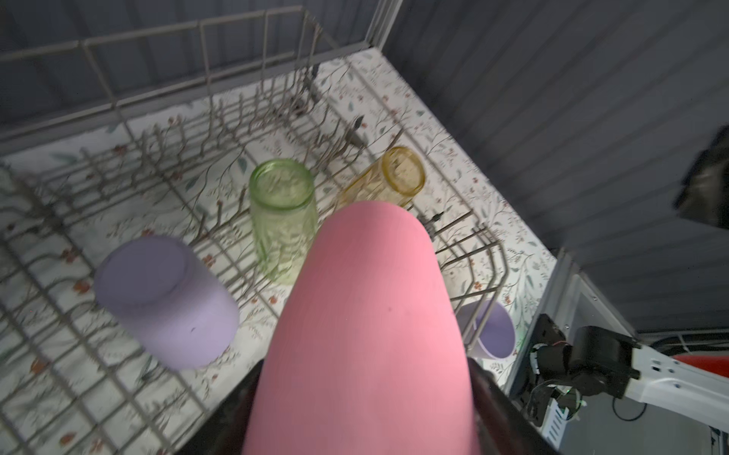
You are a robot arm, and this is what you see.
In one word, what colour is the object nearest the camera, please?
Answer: Pink
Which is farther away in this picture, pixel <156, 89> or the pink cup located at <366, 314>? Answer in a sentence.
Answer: Comparing the pink cup located at <366, 314> and pixel <156, 89>, the more distant object is pixel <156, 89>.
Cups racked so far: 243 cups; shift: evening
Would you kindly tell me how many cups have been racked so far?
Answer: So far, 243 cups have been racked.
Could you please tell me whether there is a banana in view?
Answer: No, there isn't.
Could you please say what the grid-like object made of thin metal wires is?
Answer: A wire rack
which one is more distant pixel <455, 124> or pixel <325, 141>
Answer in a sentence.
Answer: Between pixel <455, 124> and pixel <325, 141>, the more distant from the lens is pixel <455, 124>.
